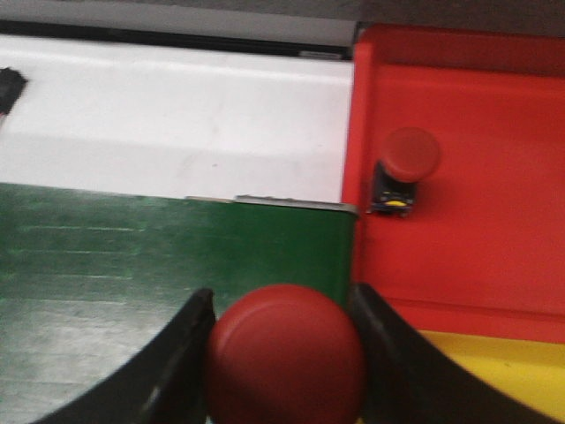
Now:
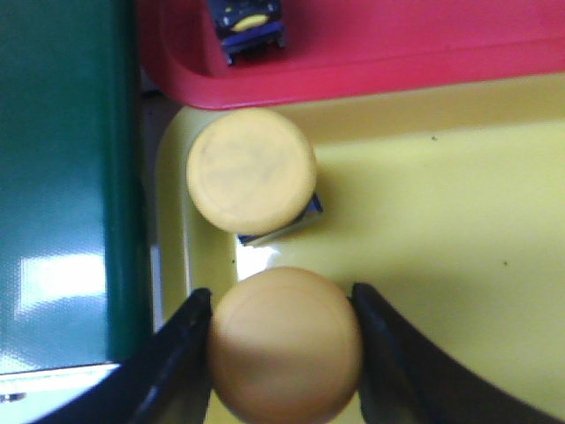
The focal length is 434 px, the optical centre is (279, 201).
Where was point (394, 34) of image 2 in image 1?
[491, 284]
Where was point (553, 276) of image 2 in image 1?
out of view
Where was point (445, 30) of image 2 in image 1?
[525, 290]
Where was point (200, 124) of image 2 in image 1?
hidden
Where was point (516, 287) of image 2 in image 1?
out of view
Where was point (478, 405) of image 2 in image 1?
on the gripper
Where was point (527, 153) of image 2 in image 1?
out of view
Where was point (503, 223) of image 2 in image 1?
out of view
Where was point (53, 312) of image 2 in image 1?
out of view
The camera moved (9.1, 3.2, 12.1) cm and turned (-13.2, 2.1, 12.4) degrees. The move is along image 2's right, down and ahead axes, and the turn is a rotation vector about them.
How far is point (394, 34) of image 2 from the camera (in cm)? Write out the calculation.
Match in image 1: (491, 284)
Lens distortion: small
Without the rotation = (491, 284) rotated by (13.2, -2.1, -12.4) degrees = (473, 139)
Shift in y = 139 - 34 = 105 px
Pixels from centre = 139 - 201 = -62 px
Depth = (focal length * move down - pixels from centre * move ahead) / shift = (434 * 3.2 - (-62) * 12.1) / 105 = (1388.8 - (-750.2)) / 105 = 2139 / 105 = 20.4 cm
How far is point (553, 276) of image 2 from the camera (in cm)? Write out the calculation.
Match in image 1: out of view, so can't triangulate
Estimated depth ~ 18.7 cm
